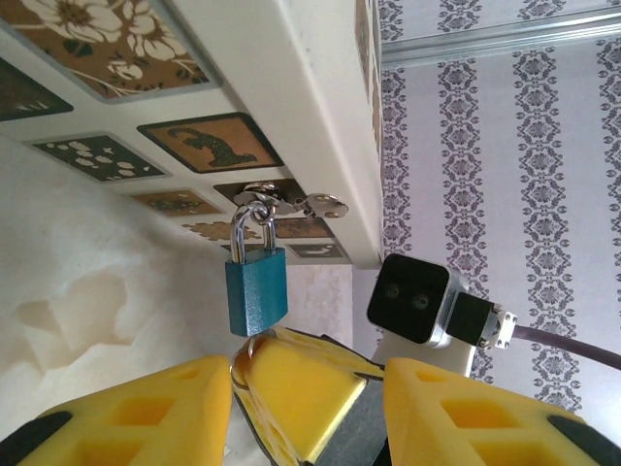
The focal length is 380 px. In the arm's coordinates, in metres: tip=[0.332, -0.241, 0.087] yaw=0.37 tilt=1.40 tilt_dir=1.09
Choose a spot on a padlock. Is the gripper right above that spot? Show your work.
Padlock: pixel (257, 292)
Spot straight below the gripper: (61, 366)
Error right in the image ≈ 0.021 m
Error up in the image ≈ 0.023 m
Image right, in the arm's axes = (cos(yaw), sin(yaw)) = (cos(0.37), sin(0.37)) = (0.932, 0.362)
Image up, in the arm's axes = (-sin(yaw), cos(yaw)) = (-0.362, 0.932)
Move = error right × image right + error up × image up = 0.021 × (0.932, 0.362) + 0.023 × (-0.362, 0.932) = (0.011, 0.029) m
New position = tip + move = (0.332, -0.241) + (0.011, 0.029) = (0.343, -0.212) m
Distance to move = √(0.011² + 0.029²) = 0.031 m
Lined up (within 0.02 m)? 0.031 ≥ 0.02, so no
